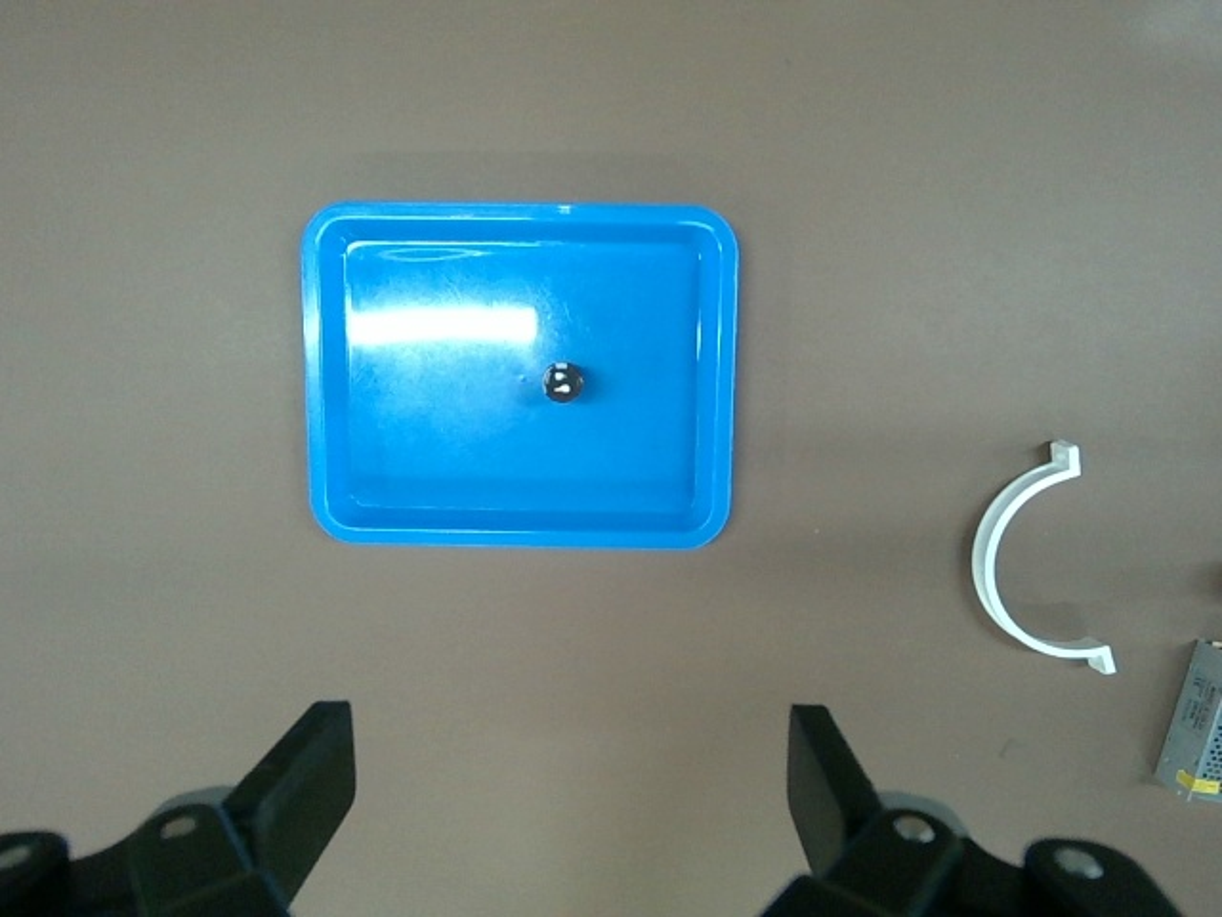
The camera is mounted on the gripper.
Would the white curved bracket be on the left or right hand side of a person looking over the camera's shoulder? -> right
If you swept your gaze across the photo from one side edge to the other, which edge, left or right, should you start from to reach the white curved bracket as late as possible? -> left
